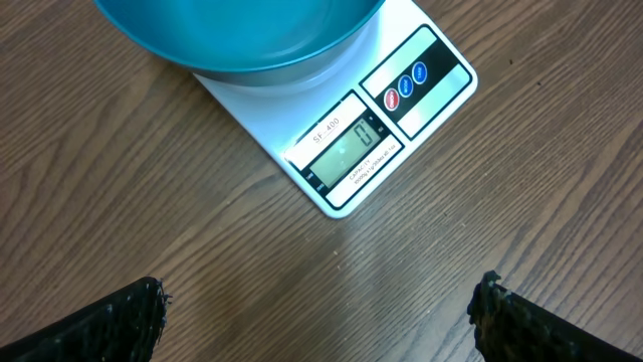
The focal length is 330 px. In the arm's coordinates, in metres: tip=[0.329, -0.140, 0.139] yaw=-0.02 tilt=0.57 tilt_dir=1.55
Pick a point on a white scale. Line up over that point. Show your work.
White scale: pixel (340, 124)
Spot straight below the gripper: (321, 250)
Error right in the image ≈ 0.012 m
Error up in the image ≈ 0.088 m
Image right, in the arm's axes = (cos(yaw), sin(yaw)) = (cos(-0.02), sin(-0.02)) = (1.000, -0.020)
Image up, in the arm's axes = (-sin(yaw), cos(yaw)) = (0.020, 1.000)
Move = error right * image right + error up * image up = 0.012 * (1.000, -0.020) + 0.088 * (0.020, 1.000) = (0.014, 0.088) m
Target = tip + move = (0.329, -0.140) + (0.014, 0.088) = (0.343, -0.052) m
Length of the move = sqrt(0.014^2 + 0.088^2) = 0.089 m
Lined up before the move (within 0.02 m)? 0.089 >= 0.02, so no
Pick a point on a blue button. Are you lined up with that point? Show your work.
Blue button: pixel (405, 84)
Spot straight below the gripper: (321, 250)
Error right in the image ≈ 0.059 m
Error up in the image ≈ 0.118 m
Image right, in the arm's axes = (cos(yaw), sin(yaw)) = (cos(-0.02), sin(-0.02)) = (1.000, -0.020)
Image up, in the arm's axes = (-sin(yaw), cos(yaw)) = (0.020, 1.000)
Move = error right * image right + error up * image up = 0.059 * (1.000, -0.020) + 0.118 * (0.020, 1.000) = (0.061, 0.117) m
Target = tip + move = (0.329, -0.140) + (0.061, 0.117) = (0.390, -0.023) m
Length of the move = sqrt(0.061^2 + 0.117^2) = 0.132 m
Lined up (within 0.02 m)? 0.132 >= 0.02, so no
